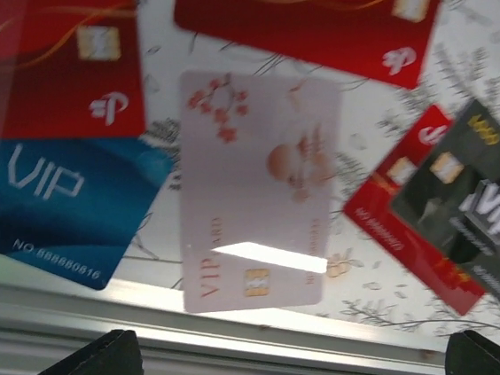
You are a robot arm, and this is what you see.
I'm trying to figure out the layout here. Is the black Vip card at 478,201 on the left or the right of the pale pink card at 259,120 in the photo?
Right
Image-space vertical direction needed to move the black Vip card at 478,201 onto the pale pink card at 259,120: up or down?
Up
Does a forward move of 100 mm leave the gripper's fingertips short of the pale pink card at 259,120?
No
